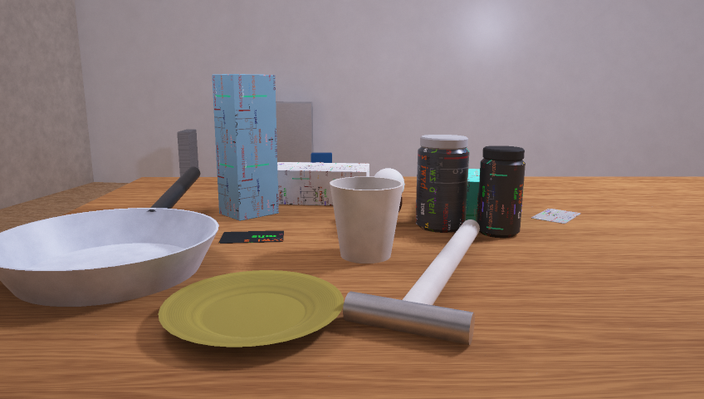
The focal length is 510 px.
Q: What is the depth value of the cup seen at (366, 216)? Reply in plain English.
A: The depth at the cup seen at (366, 216) is 58.7 cm.
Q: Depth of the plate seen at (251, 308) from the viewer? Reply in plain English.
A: From the viewpoint of this photo, the plate seen at (251, 308) is 47.5 cm away.
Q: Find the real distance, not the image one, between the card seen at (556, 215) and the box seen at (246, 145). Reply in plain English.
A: Taking depth into account, the card seen at (556, 215) and the box seen at (246, 145) are 51.3 cm apart.
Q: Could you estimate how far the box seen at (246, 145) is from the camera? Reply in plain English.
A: From the lens, the box seen at (246, 145) is about 78.1 cm away.
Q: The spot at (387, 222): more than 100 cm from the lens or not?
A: No.
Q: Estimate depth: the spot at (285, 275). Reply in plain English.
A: Along the camera's viewing axis, the spot at (285, 275) is 53.3 cm out.
